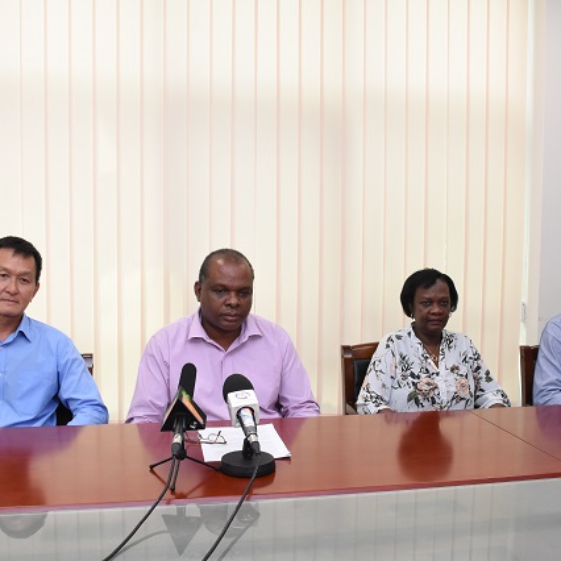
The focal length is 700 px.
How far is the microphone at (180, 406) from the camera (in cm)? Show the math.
Edges: (191, 363), (180, 460)
Physical size across the line of sight ≈ 23.0 cm
Size in pixels = √((191 - 180)² + (460 - 363)²) = 98 px
Distance = focal length × physical size / size in pixels = 700 × 23.0 / 98 = 164.3 cm
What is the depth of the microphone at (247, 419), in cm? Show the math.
Edges: (240, 373), (240, 477)
Physical size across the line of sight ≈ 24.2 cm
Size in pixels = 477 - 373 = 104 px
Distance = focal length × physical size / size in pixels = 700 × 24.2 / 104 = 162.9 cm
